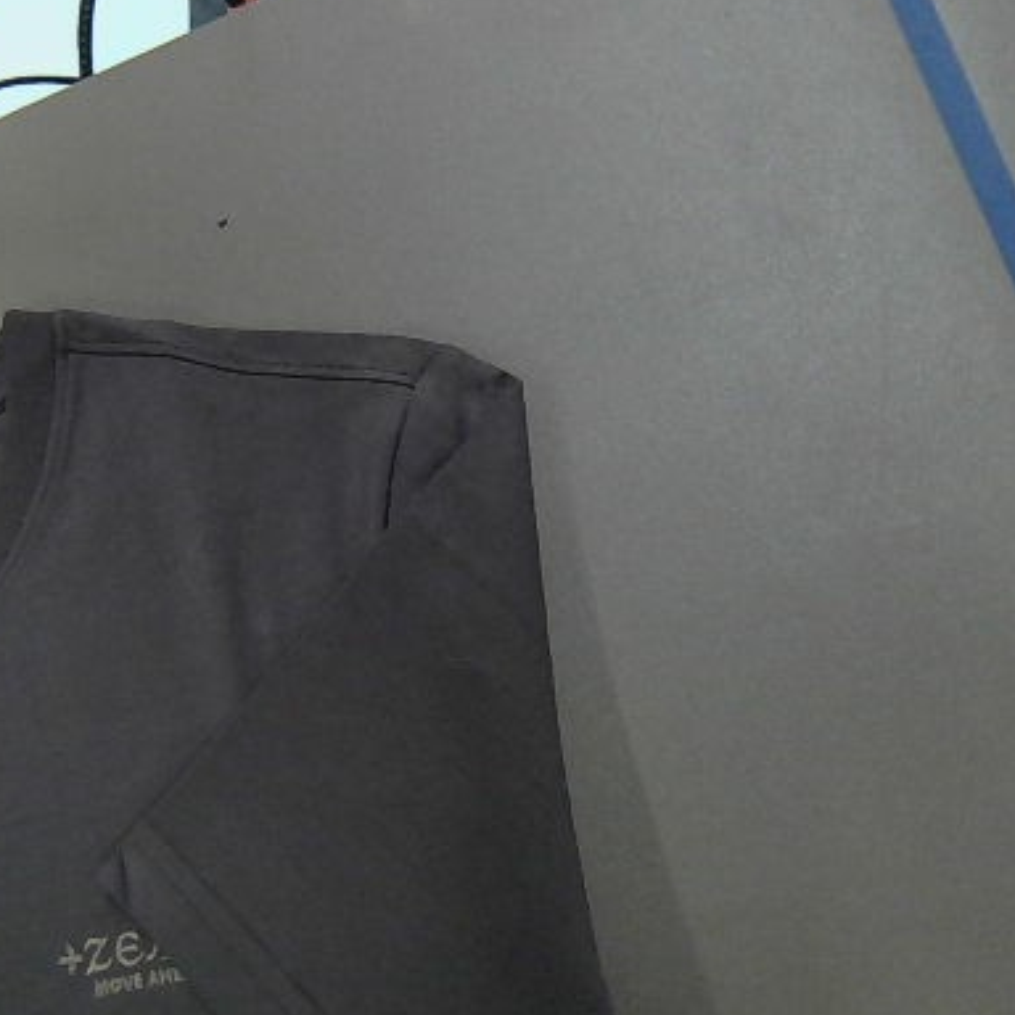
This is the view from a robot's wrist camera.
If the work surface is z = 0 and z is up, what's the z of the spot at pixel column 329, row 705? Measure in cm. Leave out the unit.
0.0

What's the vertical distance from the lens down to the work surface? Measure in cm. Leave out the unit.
32.8

